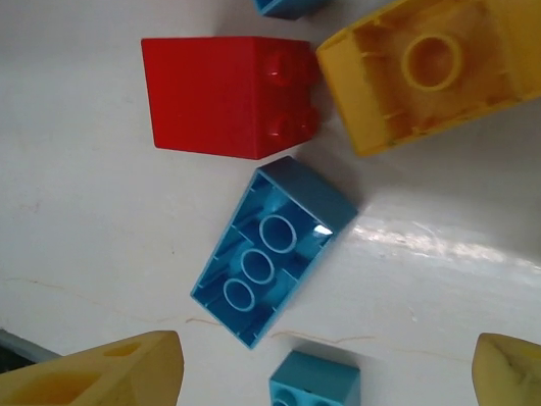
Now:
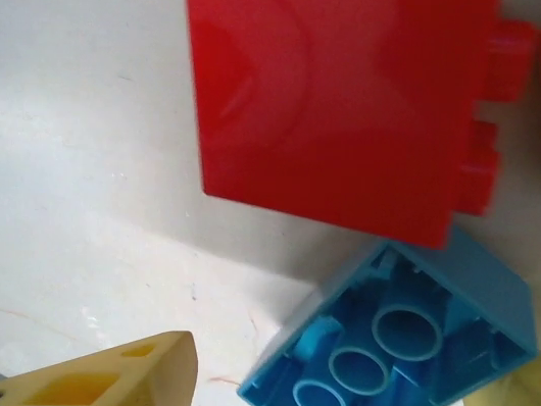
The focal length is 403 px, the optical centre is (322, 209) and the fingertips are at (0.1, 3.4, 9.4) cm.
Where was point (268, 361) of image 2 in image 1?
[206, 265]
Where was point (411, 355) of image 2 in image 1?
[282, 249]
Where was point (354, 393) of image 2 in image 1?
[257, 283]
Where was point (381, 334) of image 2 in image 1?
[265, 237]
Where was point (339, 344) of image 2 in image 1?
[245, 248]
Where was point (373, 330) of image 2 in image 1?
[260, 235]
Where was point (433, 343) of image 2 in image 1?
[291, 238]
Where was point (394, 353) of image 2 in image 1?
[273, 249]
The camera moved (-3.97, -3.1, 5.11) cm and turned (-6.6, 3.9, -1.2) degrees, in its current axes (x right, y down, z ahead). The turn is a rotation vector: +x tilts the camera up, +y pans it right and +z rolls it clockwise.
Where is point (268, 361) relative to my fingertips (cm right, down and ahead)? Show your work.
Match in image 1: (206, 265)
Lens distortion: small
Corrected for the turn = (206, 265) rotated by (6.6, -3.9, 1.2) degrees = (176, 216)
Shift in y = 216 - 361 = -145 px
Pixels from centre = 216 - 209 = 7 px
Depth = (focal length × move down - pixels from centre × move ahead) / shift = (403 × (-3.1) - 7 × 5.11) / (-145) = (-1249.3 - 35.77) / (-145) = -1285.07 / (-145) = 8.9 cm
Right of the camera = (x - centre x) × depth / focal length = (268 - 322) × 8.9 / 403 = -1.2 cm
Down from the camera = (y - centre y) × depth / focal length = (361 - 209) × 8.9 / 403 = 3.4 cm
Offset = (right, down, depth) - fingertips = (-1.2, 3.4, 8.9) - (0.1, 3.4, 9.4) = (-1.3, 0.0, -0.5) cm
Between the fingers? yes
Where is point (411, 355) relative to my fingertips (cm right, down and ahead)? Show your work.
Match in image 1: (282, 249)
Lens distortion: small
Corrected for the turn = (282, 249) rotated by (6.6, -3.9, 1.2) degrees = (254, 201)
Shift in x = 254 - 411 = -157 px
Pixels from centre = 254 - 322 = -68 px
Depth = (focal length × move right - pixels from centre × move ahead) / shift = (403 × (-3.97) - (-68) × 5.11) / (-157) = (-1599.91 - (-347.48)) / (-157) = -1252.43 / (-157) = 8.0 cm
Right of the camera = (x - centre x) × depth / focal length = (411 - 322) × 8.0 / 403 = 1.8 cm
Down from the camera = (y - centre y) × depth / focal length = (355 - 209) × 8.0 / 403 = 2.9 cm
Offset = (right, down, depth) - fingertips = (1.8, 2.9, 8.0) - (0.1, 3.4, 9.4) = (1.7, -0.5, -1.4) cm
Between the fingers? maybe
